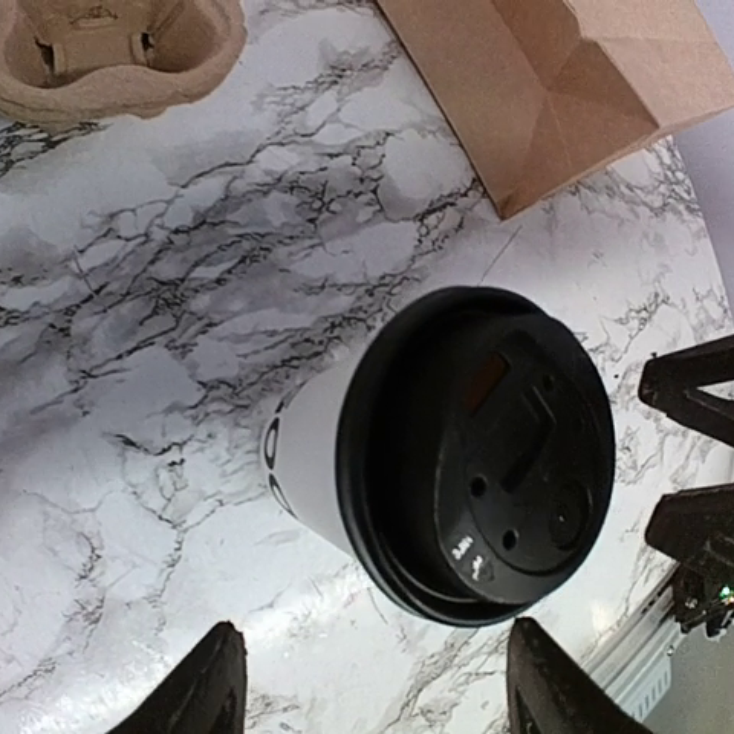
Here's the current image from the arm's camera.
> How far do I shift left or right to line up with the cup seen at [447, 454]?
14 millimeters to the right or so.
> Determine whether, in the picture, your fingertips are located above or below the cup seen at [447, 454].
In the picture, the fingertips are below the cup seen at [447, 454].
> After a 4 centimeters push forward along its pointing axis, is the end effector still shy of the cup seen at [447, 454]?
no
